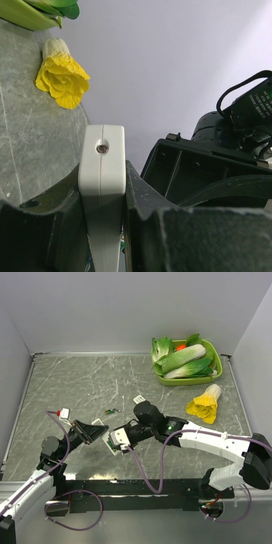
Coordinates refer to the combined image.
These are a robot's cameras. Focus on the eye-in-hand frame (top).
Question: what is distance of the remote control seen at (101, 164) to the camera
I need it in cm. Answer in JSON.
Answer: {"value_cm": 8.9}

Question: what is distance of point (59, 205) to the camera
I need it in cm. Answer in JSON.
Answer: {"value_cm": 7.5}

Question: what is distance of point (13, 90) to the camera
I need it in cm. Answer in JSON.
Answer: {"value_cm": 42.1}

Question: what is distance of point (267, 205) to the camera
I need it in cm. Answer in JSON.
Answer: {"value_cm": 20.1}

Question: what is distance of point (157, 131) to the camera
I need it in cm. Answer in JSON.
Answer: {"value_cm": 83.2}

